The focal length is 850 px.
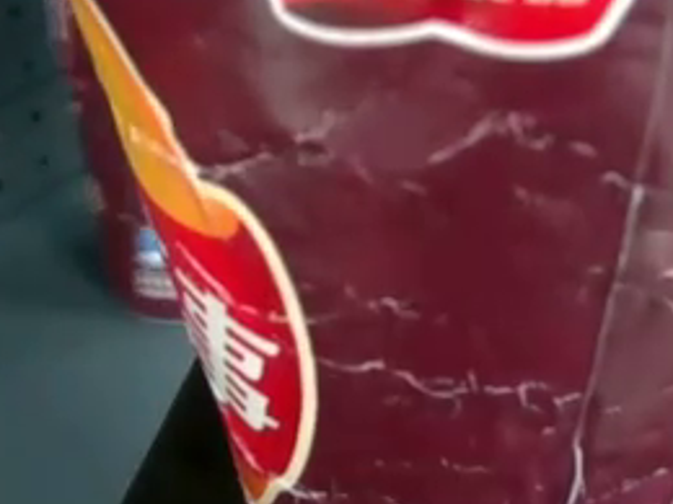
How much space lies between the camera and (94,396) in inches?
13.01

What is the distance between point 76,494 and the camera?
0.975 ft

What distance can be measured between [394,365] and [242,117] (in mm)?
18

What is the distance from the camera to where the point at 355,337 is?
52mm

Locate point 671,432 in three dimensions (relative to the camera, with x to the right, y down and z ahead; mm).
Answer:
(22, 12, 56)

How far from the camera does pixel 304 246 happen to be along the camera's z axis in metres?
0.049

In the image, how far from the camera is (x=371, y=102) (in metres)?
0.043

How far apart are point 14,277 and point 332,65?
14.10 inches

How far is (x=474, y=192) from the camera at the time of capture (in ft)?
0.146

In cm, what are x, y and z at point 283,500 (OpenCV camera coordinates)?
(-0.4, 1.9, 6.5)

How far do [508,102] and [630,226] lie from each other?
10mm

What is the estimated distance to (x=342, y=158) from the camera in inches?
1.77

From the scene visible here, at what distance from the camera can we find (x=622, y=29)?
3.9cm

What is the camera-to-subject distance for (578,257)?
0.152 ft

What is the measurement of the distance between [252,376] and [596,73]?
3.0 centimetres

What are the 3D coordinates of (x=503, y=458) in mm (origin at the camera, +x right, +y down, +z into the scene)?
(11, 14, 56)

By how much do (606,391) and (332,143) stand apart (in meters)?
0.024
